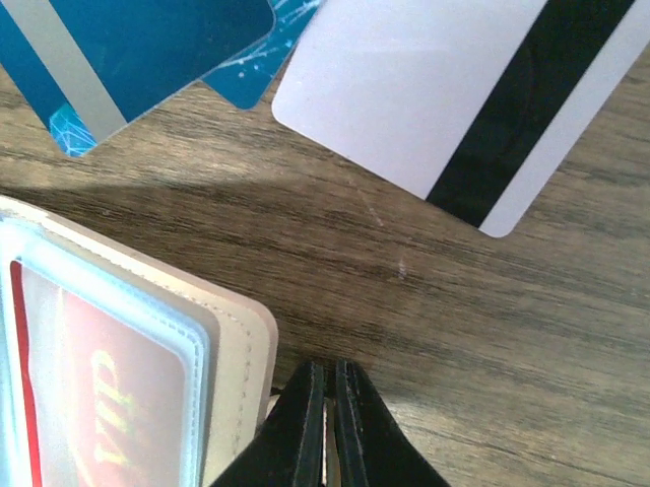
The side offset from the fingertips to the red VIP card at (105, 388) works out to 51 millimeters left.
